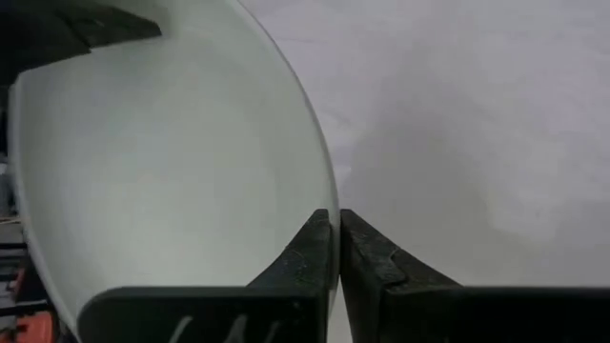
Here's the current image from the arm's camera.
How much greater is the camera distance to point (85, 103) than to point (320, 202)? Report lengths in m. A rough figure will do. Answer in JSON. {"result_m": 0.04}
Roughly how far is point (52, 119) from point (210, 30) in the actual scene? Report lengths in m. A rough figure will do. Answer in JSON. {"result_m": 0.10}
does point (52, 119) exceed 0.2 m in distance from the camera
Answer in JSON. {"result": false}
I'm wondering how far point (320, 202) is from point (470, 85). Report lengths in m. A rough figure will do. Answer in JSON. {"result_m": 0.13}
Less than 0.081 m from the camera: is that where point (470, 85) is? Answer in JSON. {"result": false}
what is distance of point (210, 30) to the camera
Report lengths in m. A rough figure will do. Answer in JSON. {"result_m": 0.12}
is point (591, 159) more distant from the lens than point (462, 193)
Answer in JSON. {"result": false}
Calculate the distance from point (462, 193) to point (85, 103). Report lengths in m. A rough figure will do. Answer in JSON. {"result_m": 0.20}
